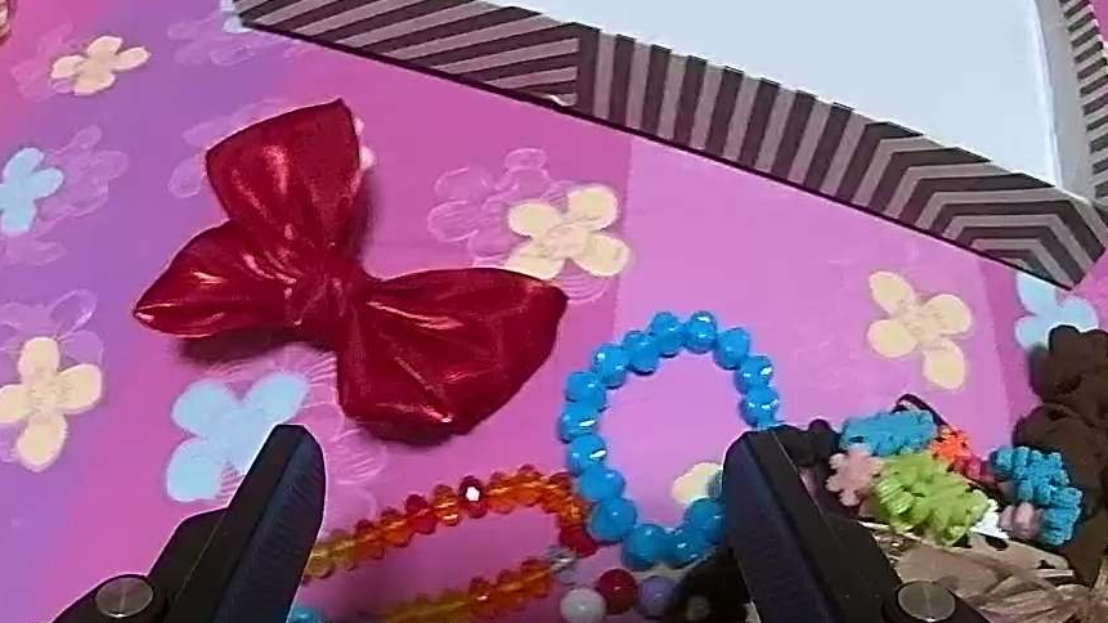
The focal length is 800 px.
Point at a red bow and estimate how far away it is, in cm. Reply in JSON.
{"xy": [351, 291], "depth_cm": 19.3}
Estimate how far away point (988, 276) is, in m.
0.220
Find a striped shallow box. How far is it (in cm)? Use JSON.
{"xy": [403, 34], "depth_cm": 26.2}
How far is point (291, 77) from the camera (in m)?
0.276
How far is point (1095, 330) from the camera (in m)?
0.188
